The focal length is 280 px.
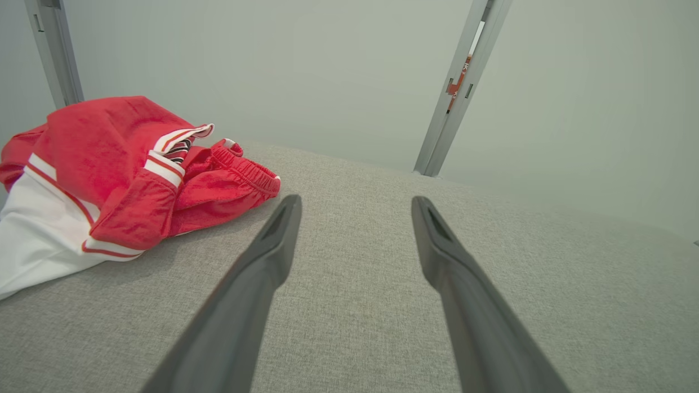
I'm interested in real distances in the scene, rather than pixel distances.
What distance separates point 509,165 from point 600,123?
23.8 centimetres

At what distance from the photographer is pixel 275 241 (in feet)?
0.264

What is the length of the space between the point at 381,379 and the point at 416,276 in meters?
0.100

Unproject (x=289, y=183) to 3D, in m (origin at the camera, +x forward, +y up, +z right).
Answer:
(0.360, 0.018, -0.078)

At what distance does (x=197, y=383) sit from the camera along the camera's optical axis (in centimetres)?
5.1

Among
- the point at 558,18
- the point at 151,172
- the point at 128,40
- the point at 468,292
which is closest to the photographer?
the point at 468,292

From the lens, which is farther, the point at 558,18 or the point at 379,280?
the point at 558,18

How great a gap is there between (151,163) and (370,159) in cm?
62.2

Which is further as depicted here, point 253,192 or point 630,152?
point 630,152

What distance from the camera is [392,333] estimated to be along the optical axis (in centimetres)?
21.7

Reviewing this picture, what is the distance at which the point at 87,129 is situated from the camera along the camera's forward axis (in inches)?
8.32

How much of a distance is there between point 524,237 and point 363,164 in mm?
253

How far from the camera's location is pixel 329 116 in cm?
73.1

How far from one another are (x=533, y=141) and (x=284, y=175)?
0.693 metres

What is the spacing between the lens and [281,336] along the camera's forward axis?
199mm

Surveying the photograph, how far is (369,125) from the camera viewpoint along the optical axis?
73.7 centimetres

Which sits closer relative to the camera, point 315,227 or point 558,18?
point 315,227

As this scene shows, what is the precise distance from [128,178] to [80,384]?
0.459 ft

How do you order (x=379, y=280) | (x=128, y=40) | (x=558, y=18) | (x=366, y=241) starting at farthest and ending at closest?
(x=128, y=40) > (x=558, y=18) > (x=366, y=241) > (x=379, y=280)

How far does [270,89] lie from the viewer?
704 mm

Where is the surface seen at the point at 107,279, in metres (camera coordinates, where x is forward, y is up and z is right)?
(0.209, -0.065, -0.189)

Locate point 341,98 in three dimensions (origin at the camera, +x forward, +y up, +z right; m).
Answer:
(0.703, 0.254, -0.021)

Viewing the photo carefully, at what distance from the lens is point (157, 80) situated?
709 millimetres
